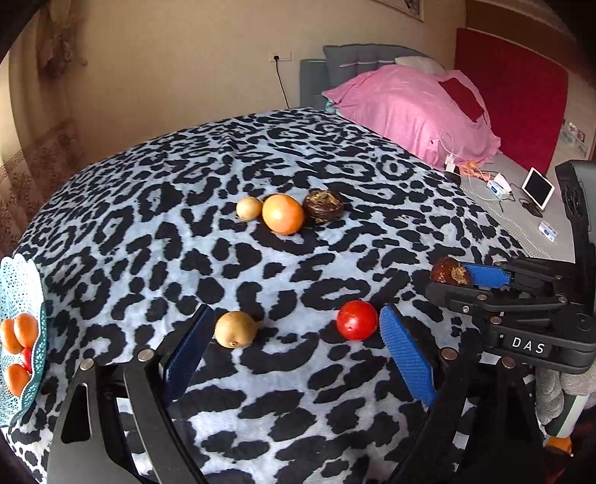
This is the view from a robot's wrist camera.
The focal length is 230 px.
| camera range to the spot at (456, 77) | 133.0 cm |
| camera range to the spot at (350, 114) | 134.7 cm |
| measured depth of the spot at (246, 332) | 14.4 cm |
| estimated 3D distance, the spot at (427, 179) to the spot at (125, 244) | 42.8 cm |
